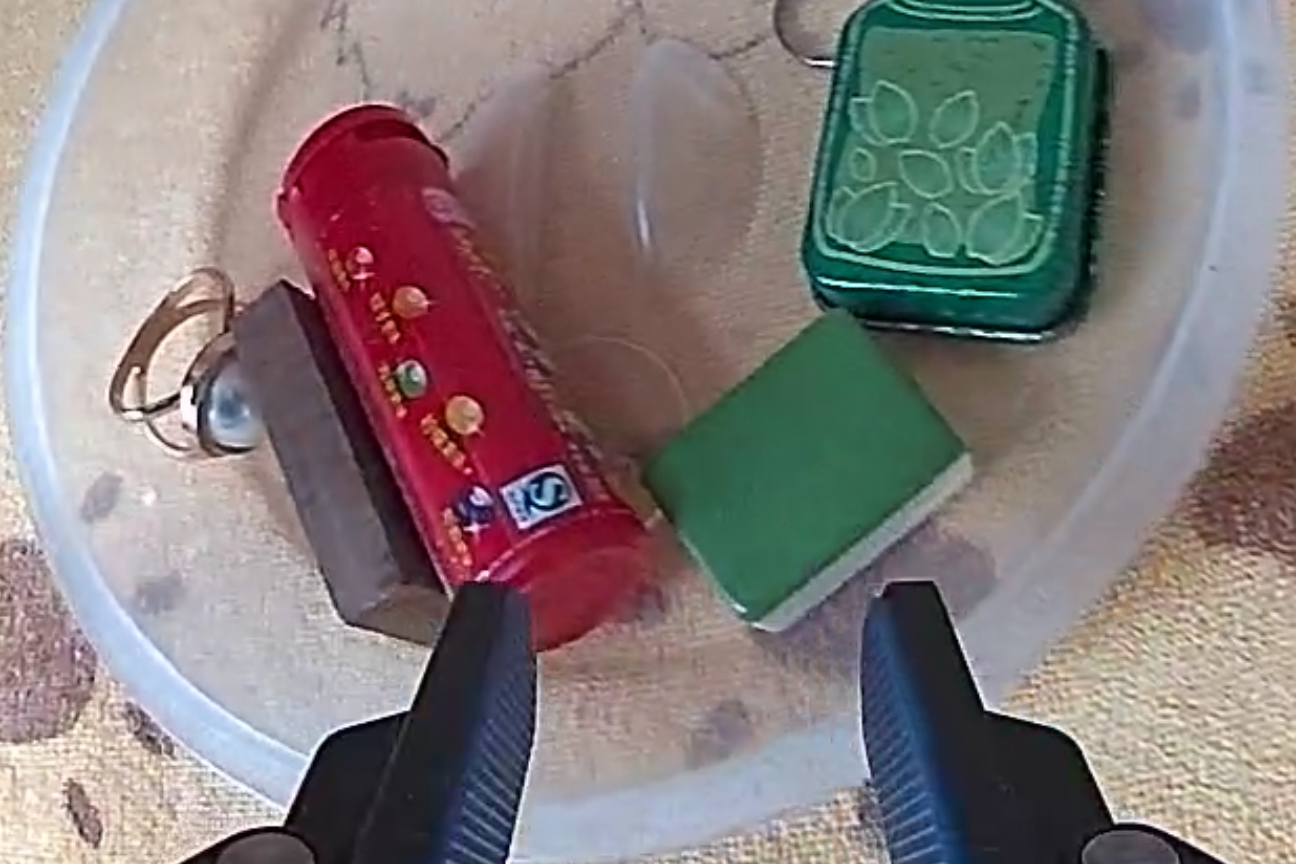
Input: If a laser pointer held at the green block at (x=821, y=458) put its dot on the red tube, in which direction across the image was it shining, right or left?
A: left
B: right
Output: A
Input: If the red tube were pushed toward the left edge of the photo, would it get horizontally farther from the green block at (x=821, y=458)?
A: no
B: yes
Output: B
